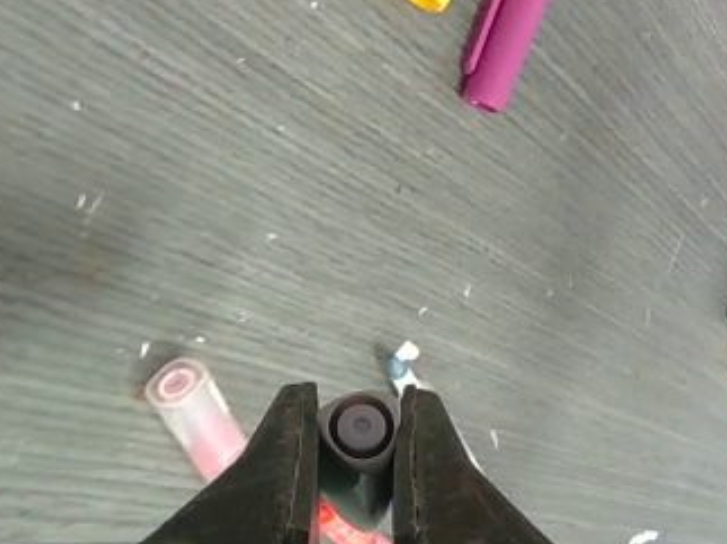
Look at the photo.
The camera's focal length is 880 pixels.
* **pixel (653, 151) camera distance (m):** 0.306
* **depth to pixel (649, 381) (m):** 0.361
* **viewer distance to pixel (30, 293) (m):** 0.156
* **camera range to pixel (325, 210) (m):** 0.203
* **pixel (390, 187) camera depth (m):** 0.216
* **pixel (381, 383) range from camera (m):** 0.235
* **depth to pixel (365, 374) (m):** 0.229
